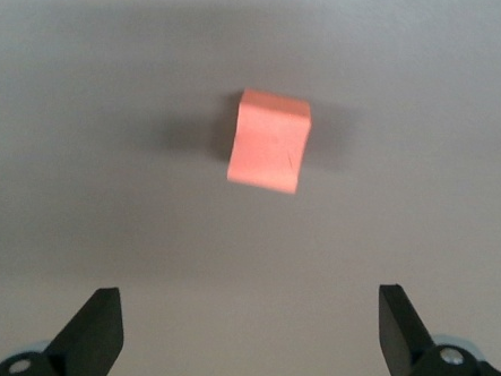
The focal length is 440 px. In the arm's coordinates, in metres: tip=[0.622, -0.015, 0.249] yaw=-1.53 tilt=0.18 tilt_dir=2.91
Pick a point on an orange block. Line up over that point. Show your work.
Orange block: pixel (269, 141)
Where the gripper would land: (275, 137)
Gap right in the image ≈ -0.005 m
Gap up in the image ≈ -0.004 m
Image right, in the arm's axes = (cos(yaw), sin(yaw)) = (cos(-1.53), sin(-1.53)) = (0.041, -0.999)
Image up, in the arm's axes = (-sin(yaw), cos(yaw)) = (0.999, 0.041)
Move = gap right · image right + gap up · image up = -0.005 · (0.041, -0.999) + (-0.004) · (0.999, 0.041) = (-0.004, 0.005) m
Target = tip + move = (0.622, -0.015) + (-0.004, 0.005) = (0.618, -0.010) m
Length of the move = √((-0.004)² + 0.005²) = 0.006 m
Already lined up (within 0.02 m)? 0.006 < 0.02, so yes
